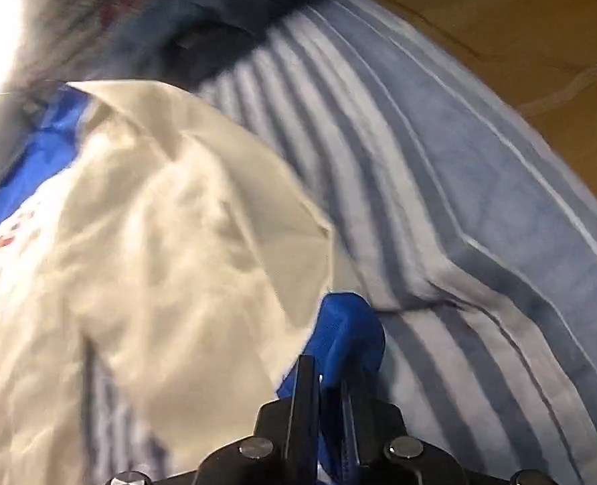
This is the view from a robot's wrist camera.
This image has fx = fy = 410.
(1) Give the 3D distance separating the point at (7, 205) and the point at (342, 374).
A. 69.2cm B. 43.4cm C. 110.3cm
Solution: A
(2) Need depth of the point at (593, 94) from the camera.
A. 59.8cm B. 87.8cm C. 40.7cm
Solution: A
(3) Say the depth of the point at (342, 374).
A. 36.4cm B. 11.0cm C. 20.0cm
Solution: B
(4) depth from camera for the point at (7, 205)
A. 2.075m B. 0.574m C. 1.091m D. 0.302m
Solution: B
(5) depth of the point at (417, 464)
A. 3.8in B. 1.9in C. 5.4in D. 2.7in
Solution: D
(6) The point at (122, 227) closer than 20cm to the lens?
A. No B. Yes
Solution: A
